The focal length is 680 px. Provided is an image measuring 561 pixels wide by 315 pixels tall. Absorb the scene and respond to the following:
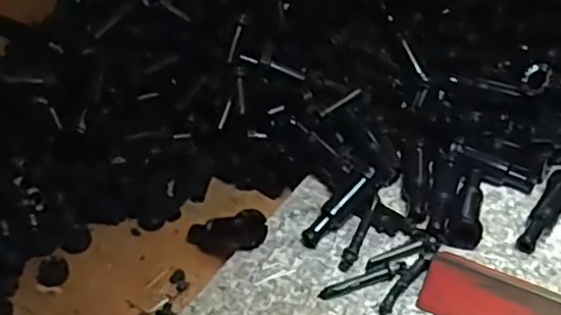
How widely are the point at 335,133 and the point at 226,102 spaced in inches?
3.59

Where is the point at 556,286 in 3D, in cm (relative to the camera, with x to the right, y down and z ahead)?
(17.6, 8.3, 41.6)

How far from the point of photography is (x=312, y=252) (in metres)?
0.46

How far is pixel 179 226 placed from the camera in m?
0.52

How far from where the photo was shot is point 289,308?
42.4 cm

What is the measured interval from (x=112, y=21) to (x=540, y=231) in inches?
14.37

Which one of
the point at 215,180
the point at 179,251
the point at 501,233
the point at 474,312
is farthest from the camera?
the point at 215,180

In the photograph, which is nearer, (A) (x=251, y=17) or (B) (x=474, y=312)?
(B) (x=474, y=312)

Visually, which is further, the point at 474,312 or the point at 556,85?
the point at 556,85

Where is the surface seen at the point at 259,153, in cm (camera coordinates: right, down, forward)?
(-1.5, -0.3, 52.9)

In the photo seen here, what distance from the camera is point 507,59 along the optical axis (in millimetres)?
551

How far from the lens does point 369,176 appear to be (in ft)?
1.54

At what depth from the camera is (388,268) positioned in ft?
1.42

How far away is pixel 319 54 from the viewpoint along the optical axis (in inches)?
21.68

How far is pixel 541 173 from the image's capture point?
0.48m

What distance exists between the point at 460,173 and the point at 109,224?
0.878ft

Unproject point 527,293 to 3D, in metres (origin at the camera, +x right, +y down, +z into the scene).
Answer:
(0.145, 0.079, 0.383)

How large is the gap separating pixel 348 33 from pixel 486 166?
6.39 inches

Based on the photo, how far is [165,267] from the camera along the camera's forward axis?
490mm

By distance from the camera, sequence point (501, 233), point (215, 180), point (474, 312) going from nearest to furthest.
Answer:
1. point (474, 312)
2. point (501, 233)
3. point (215, 180)

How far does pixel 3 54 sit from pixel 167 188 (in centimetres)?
17.0

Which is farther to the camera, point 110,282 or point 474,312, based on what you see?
point 110,282
